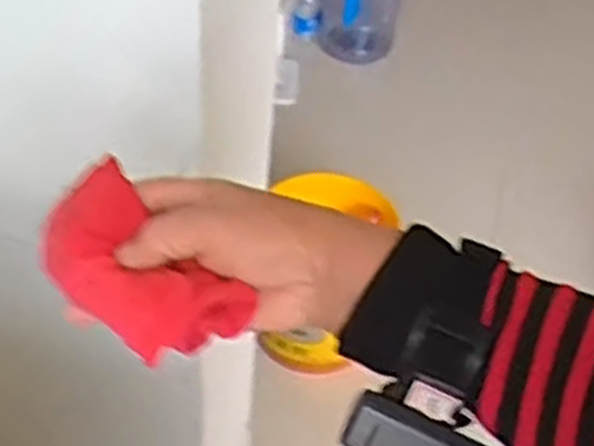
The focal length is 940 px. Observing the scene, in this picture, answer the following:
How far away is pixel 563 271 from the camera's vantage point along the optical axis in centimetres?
263.0

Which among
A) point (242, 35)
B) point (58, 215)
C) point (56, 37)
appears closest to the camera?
point (58, 215)

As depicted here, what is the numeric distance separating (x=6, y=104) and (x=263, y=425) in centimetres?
87.5

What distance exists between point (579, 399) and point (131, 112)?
0.446 metres

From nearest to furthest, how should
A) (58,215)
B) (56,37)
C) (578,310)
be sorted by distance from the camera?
(578,310) → (58,215) → (56,37)

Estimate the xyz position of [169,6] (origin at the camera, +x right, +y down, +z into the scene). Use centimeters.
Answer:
(-9.0, -15.3, 66.5)

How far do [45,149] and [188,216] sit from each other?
39.0cm

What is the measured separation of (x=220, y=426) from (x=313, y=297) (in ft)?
3.630

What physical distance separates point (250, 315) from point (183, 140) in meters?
0.311

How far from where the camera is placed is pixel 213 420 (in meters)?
1.523

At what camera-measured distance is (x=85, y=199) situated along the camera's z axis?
18.91 inches

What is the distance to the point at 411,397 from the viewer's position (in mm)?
451

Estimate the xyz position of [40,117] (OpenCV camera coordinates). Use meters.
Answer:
(-0.216, -0.090, 0.786)

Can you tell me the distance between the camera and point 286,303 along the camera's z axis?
0.472m

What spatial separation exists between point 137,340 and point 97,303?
0.104 ft

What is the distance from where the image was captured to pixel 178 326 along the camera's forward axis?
45.8 centimetres

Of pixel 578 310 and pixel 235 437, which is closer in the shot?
pixel 578 310

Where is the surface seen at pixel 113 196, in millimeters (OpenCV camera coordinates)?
(-93, -14, 476)

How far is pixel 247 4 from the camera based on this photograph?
945mm

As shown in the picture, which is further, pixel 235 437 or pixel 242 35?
pixel 235 437

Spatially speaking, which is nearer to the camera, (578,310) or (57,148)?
(578,310)

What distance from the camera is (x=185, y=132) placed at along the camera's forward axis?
756mm

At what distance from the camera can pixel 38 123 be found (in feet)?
2.592
